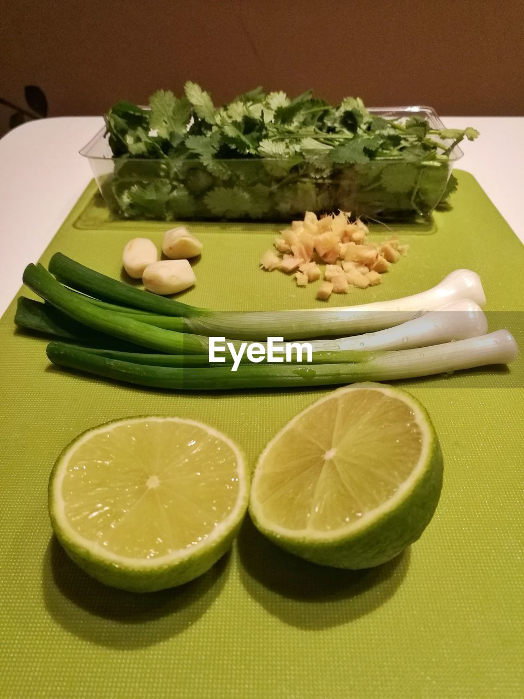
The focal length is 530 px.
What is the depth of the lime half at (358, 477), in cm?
13.7
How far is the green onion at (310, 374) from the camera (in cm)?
18.8
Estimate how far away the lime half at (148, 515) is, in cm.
13.6
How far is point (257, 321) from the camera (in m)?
0.206
